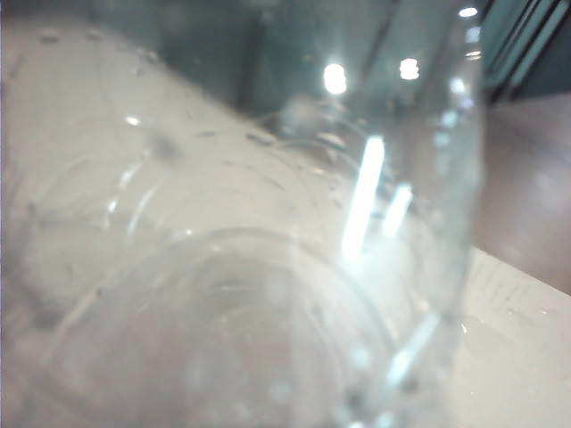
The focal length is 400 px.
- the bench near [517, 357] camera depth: 0.266 m
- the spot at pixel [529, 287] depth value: 0.333 m
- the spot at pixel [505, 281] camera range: 0.331 m
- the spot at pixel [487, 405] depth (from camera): 0.228 m
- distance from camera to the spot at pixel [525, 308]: 0.312 m
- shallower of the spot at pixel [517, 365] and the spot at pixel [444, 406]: the spot at pixel [444, 406]
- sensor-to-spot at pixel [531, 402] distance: 0.239 m
